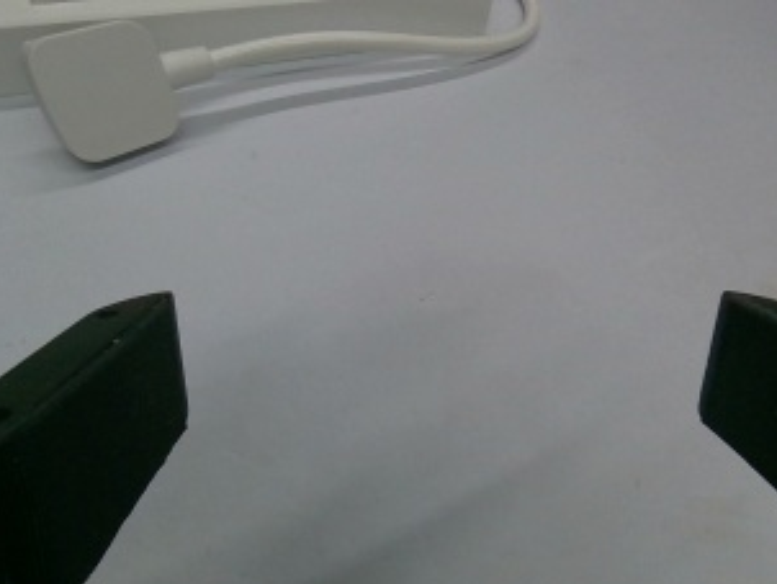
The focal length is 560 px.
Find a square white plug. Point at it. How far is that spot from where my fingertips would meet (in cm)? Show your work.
Where the fingertips would meet: pixel (454, 346), depth: about 11.4 cm
Square white plug: pixel (101, 83), depth: about 16.5 cm
Ahead = object depth - fingertip depth = 16.5 - 11.4 = 5.1 cm
Right of the fingertips: about -10.0 cm
Down from the fingertips: about -7.4 cm
Distance = sqrt(ahead^2 + right^2 + down^2) = sqrt(5.1^2 + (-10.0)^2 + (-7.4)^2) = 13.4 cm
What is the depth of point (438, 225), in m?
0.187
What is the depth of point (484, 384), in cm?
15.7
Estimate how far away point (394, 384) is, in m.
0.152
